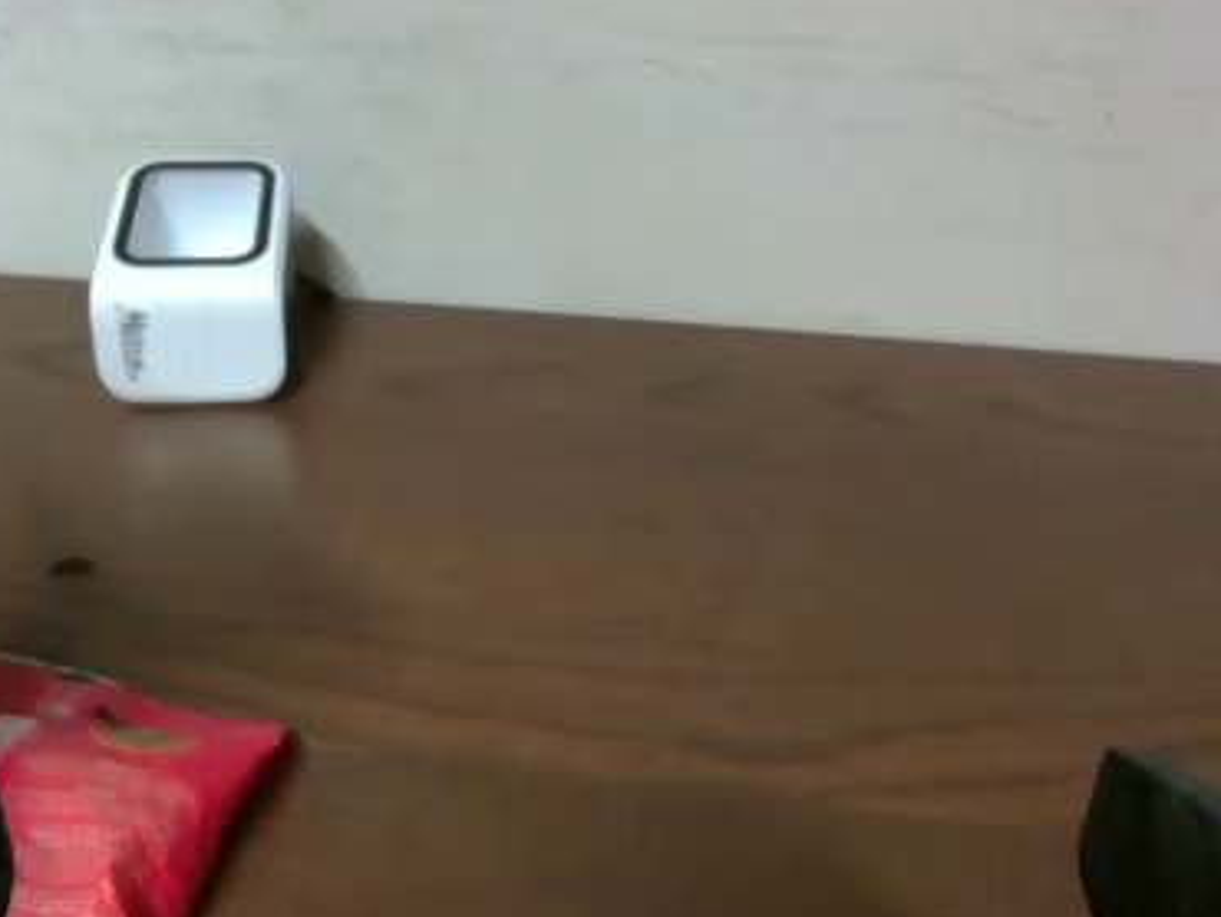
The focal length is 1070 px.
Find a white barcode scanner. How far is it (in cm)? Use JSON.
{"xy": [189, 282], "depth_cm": 47.8}
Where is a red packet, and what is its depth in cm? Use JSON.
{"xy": [123, 776], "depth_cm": 26.8}
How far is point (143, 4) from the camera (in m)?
0.555
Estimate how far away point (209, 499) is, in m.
0.437
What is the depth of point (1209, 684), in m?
0.353
